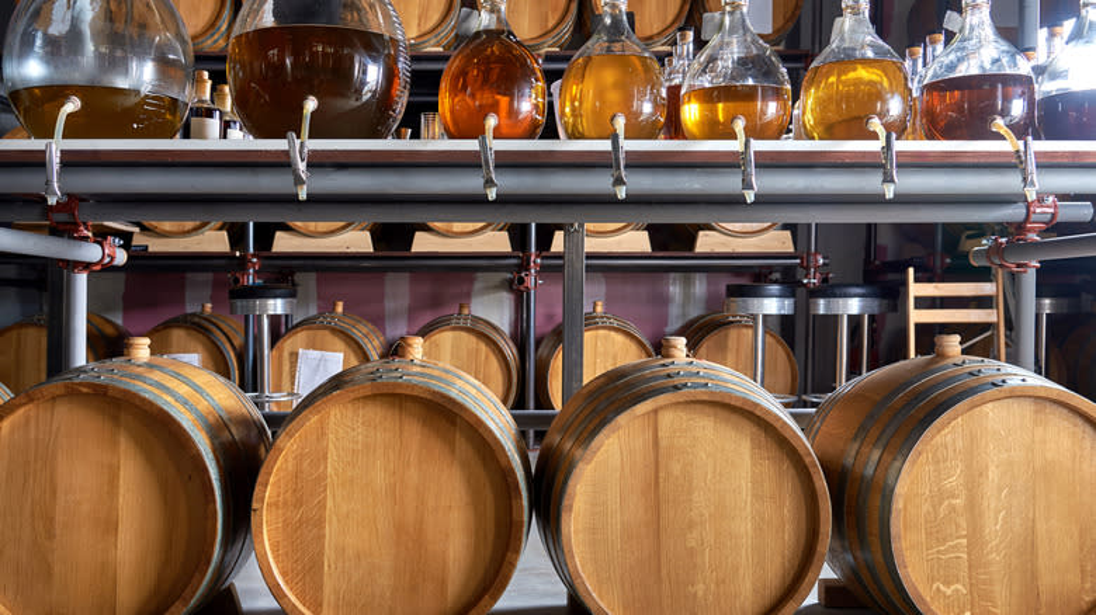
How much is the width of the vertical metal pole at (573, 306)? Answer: Looks like 0.05 meters.
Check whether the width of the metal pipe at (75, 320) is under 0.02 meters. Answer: No
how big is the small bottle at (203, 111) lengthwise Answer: I'd put the small bottle at (203, 111) at 0.14 meters.
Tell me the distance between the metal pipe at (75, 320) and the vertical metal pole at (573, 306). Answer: About 1.20 meters apart.
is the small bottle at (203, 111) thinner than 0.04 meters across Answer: No
